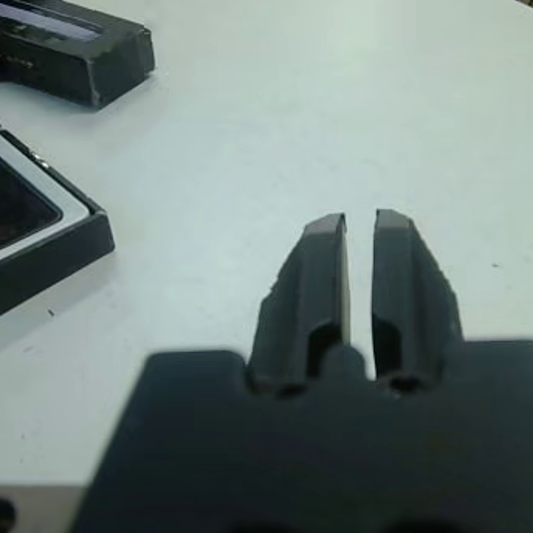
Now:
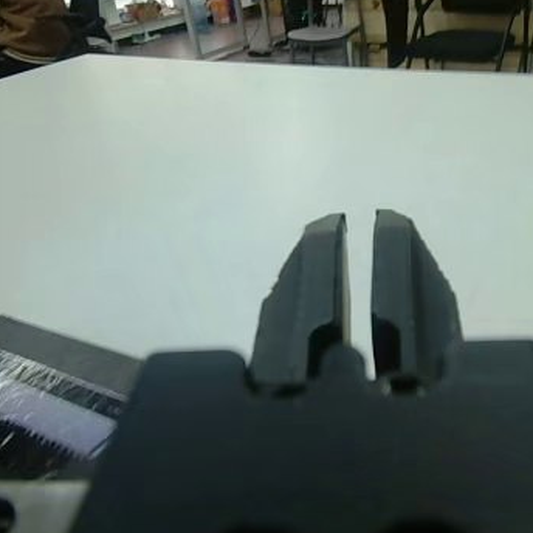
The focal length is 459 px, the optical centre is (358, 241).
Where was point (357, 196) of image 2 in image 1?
[357, 93]
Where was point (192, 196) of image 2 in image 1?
[199, 33]
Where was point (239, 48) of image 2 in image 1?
out of view
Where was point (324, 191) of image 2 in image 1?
[328, 77]
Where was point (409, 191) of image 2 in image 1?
[410, 108]
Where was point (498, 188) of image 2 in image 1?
[495, 137]
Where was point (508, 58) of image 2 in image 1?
out of view
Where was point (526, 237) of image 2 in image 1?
[493, 192]
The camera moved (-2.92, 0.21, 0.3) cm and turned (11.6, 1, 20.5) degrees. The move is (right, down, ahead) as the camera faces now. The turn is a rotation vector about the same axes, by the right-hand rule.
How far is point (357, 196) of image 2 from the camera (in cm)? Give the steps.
Same point in image 1: (357, 93)
Lens distortion: small
Corrected for the turn = (357, 93) rotated by (-11.6, -1, -20.5) degrees = (316, 199)
Parallax in x = 316 − 357 = -41 px
Pixels from centre = 316 − 358 = -42 px
Depth = (focal length × move right − pixels from centre × move ahead) ÷ parallax = (459 × (-2.92) − (-42) × 0.3) ÷ (-41) = (-1340.28 − (-12.6)) ÷ (-41) = -1327.68 ÷ (-41) = 32.4 cm
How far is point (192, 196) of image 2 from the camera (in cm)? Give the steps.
Same point in image 1: (199, 33)
Lens distortion: small
Corrected for the turn = (199, 33) rotated by (-11.6, -1, -20.5) degrees = (155, 199)
Parallax in x = 155 − 192 = -37 px
Pixels from centre = 155 − 358 = -203 px
Depth = (focal length × move right − pixels from centre × move ahead) ÷ parallax = (459 × (-2.92) − (-203) × 0.3) ÷ (-37) = (-1340.28 − (-60.9)) ÷ (-37) = -1279.38 ÷ (-37) = 34.6 cm
